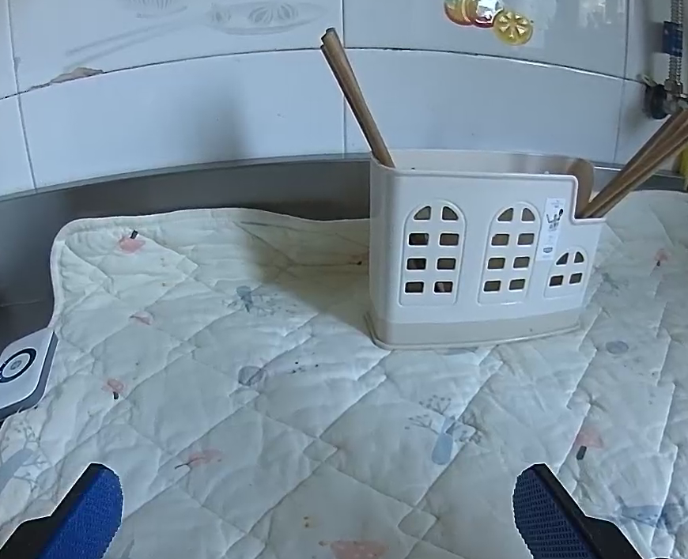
Input: Given the spot at x=368, y=136 and the spot at x=56, y=86, return the one farther from the camera.
Output: spot at x=56, y=86
Input: how far past the spot at x=114, y=404 is the spot at x=436, y=74, depth-wise
[mm] Number only.
Output: 143
Input: From the camera's point of view, is the spot at x=365, y=342 or the spot at x=37, y=313 farther away?
Output: spot at x=37, y=313
Input: How far away from the viewer does the spot at x=133, y=164 sit in mm? Number only.
Output: 452
Input: How far is the spot at x=37, y=313 to the spot at x=368, y=136 in mm? Number only.
Output: 383
